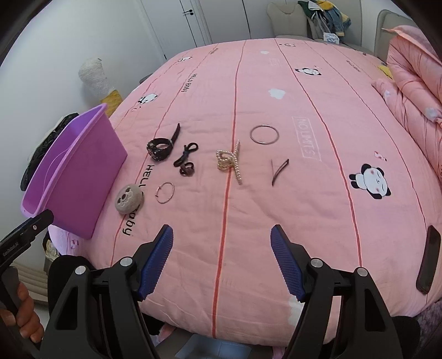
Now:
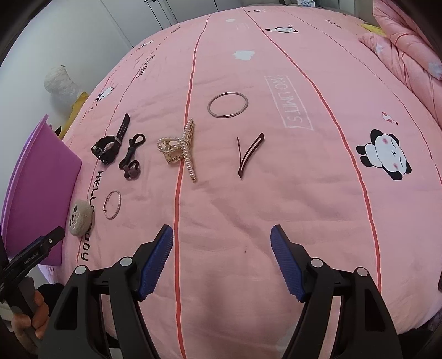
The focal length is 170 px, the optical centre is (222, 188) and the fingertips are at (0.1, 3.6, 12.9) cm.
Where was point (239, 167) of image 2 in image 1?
[272, 179]
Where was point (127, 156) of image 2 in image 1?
[182, 157]
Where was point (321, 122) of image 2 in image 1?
[327, 156]
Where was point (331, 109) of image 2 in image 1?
[335, 147]
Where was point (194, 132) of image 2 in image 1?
[239, 151]
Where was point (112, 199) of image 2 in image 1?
[165, 188]
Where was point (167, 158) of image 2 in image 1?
[219, 165]
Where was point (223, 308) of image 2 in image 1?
[255, 269]
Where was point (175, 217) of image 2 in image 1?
[225, 206]
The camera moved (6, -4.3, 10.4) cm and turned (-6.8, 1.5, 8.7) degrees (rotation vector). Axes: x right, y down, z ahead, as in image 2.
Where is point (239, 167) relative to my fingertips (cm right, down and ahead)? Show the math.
Match in image 1: (272, 179)
Lens distortion: too large to triangulate
Estimated depth ~ 22.0 cm
Right of the camera = (x - centre x) * depth / focal length = (239 - 222) * 22.0 / 170 = 2.2 cm
Down from the camera = (y - centre y) * depth / focal length = (167 - 188) * 22.0 / 170 = -2.7 cm
Offset = (right, down, depth) - fingertips = (2.2, -2.7, 22.0) - (0.1, 3.6, 12.9) = (2.1, -6.3, 9.1) cm
If I closed now, would that point be between the fingertips? no
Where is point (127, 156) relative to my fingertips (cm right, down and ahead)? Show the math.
Match in image 1: (182, 157)
Lens distortion: too large to triangulate
Estimated depth ~ 28.5 cm
Right of the camera ~ -18.1 cm
Down from the camera ~ -6.2 cm
Offset = (right, down, depth) - fingertips = (-18.1, -6.2, 28.5) - (0.1, 3.6, 12.9) = (-18.2, -9.8, 15.6) cm
If I closed now, would that point be between the fingertips? no
